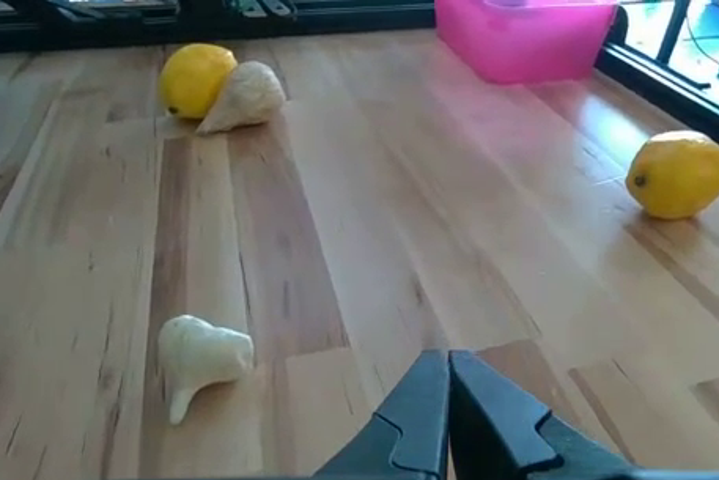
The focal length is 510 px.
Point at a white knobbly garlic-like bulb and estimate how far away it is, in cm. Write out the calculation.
Location: (205, 353)
Opposite edges: (163, 372), (253, 355)
Span in the image = √((253 - 163)² + (372 - 355)²) = 92 px
True span ≈ 3.5 cm
Depth = focal length · true span / span in the image = 510 · 3.5 / 92 = 19.4 cm
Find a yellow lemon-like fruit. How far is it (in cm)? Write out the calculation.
Location: (682, 167)
Opposite edges: (644, 207), (710, 141)
Span in the image = √((710 - 644)² + (207 - 141)²) = 93 px
True span ≈ 5.1 cm
Depth = focal length · true span / span in the image = 510 · 5.1 / 93 = 28.0 cm
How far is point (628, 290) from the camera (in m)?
0.266
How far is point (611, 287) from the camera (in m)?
0.267
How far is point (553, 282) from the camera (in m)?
0.268
